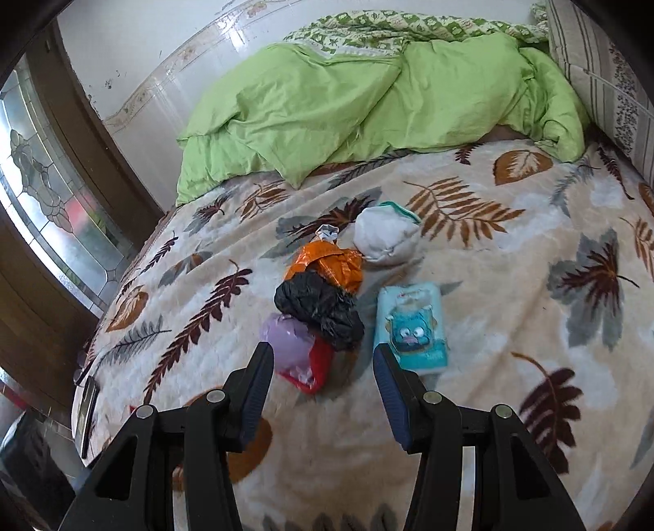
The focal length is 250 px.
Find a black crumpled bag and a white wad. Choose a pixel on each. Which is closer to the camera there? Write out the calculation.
Black crumpled bag: at (323, 311), depth ≈ 18.4 cm
White wad: at (383, 236), depth ≈ 21.8 cm
Compare the depths: 18.4 < 21.8
Closer: black crumpled bag
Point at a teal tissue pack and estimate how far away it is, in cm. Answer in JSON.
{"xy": [412, 327], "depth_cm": 18.1}
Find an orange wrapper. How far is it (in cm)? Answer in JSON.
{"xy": [327, 265], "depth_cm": 21.4}
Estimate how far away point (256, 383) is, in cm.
9.0
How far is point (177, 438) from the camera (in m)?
0.061
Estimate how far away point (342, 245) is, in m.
0.297
